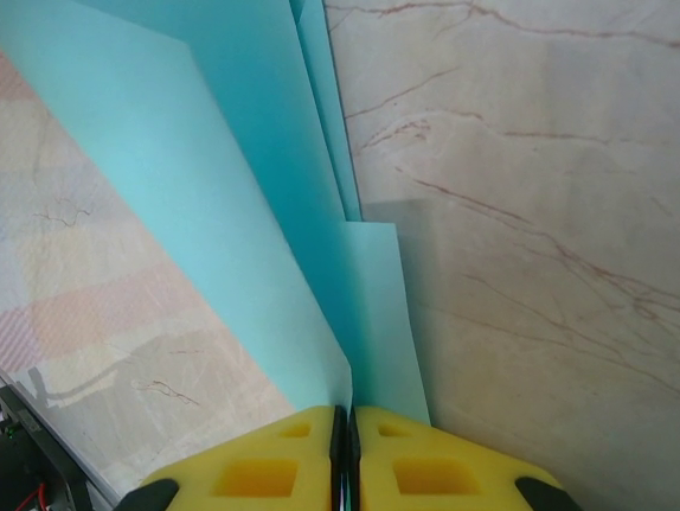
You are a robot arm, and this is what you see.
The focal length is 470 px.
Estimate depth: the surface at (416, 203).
72 mm
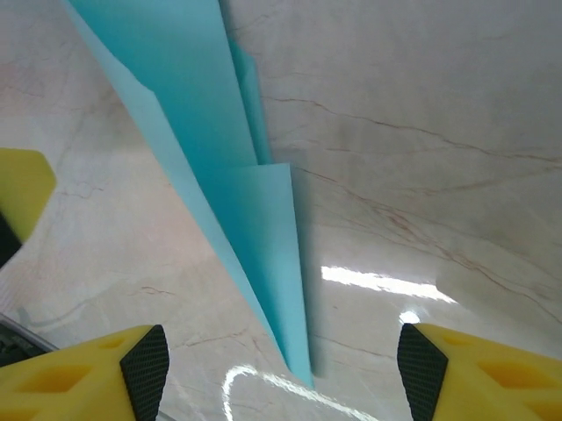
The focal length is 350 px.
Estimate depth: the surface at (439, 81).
96 mm
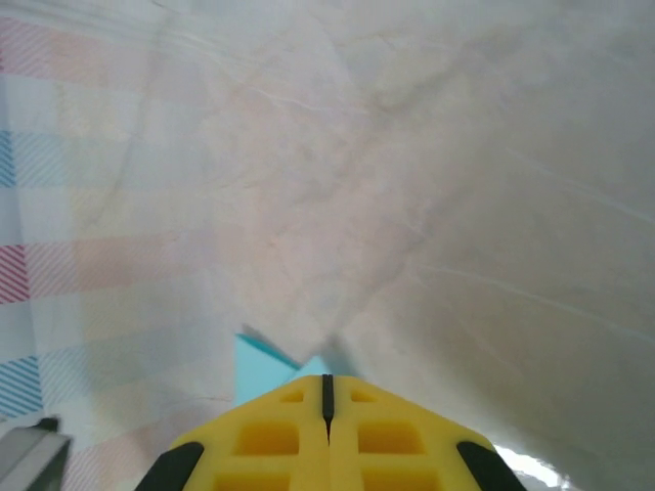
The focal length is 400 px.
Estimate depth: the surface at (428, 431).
66 mm
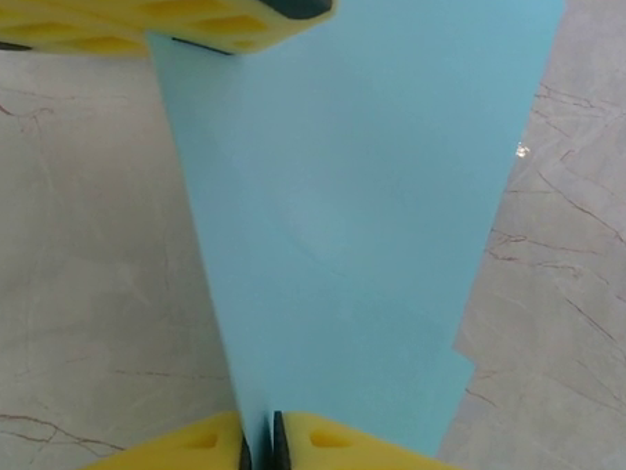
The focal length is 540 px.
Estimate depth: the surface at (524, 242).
146 mm
